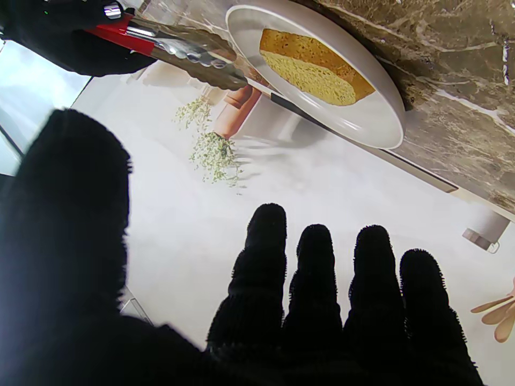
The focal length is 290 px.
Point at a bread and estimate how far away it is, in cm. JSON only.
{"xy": [301, 59], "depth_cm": 31.8}
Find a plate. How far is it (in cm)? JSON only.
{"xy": [368, 121], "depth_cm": 38.4}
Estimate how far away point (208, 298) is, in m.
0.69
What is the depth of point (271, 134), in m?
0.75
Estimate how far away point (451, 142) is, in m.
0.35
